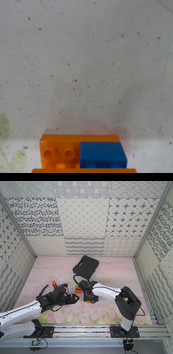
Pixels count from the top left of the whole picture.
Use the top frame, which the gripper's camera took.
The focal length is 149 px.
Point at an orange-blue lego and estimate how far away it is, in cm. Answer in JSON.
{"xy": [102, 154], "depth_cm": 10.4}
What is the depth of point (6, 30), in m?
0.100
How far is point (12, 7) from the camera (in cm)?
9.6
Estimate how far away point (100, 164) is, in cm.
9.9
